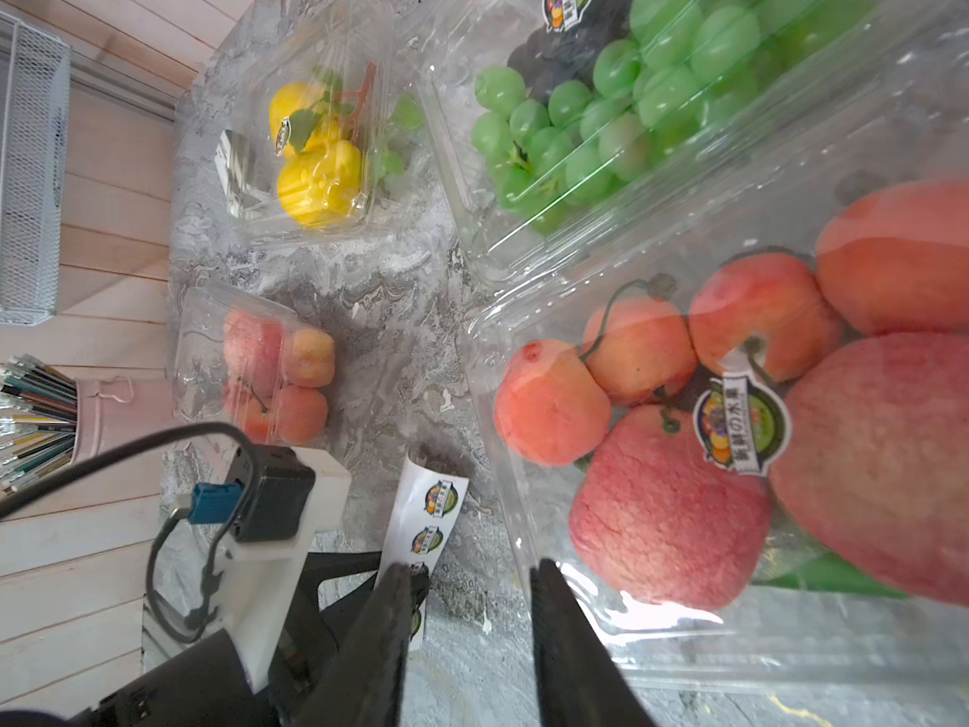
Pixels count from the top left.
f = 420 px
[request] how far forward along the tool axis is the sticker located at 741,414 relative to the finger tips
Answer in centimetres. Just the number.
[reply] 2.8
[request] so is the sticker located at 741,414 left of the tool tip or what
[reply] No.
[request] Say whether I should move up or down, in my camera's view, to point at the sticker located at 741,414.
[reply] up
